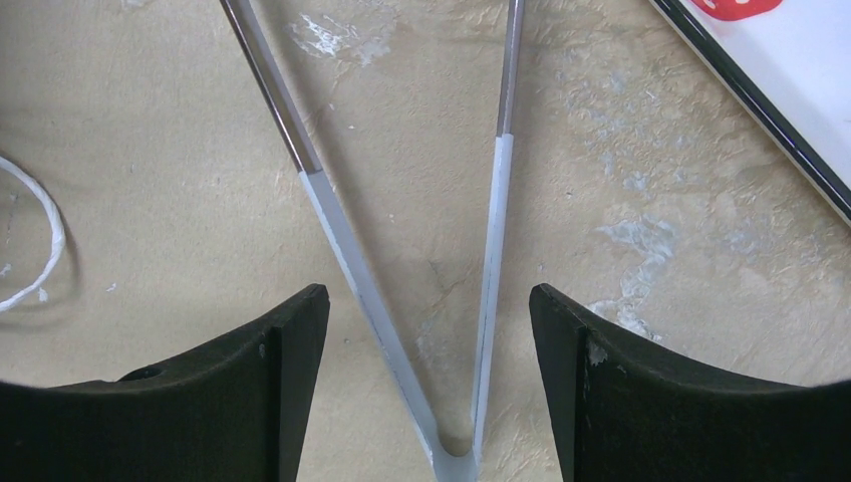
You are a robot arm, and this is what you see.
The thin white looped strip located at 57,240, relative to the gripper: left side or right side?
Left.
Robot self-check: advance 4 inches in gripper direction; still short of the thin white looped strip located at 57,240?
Nope.
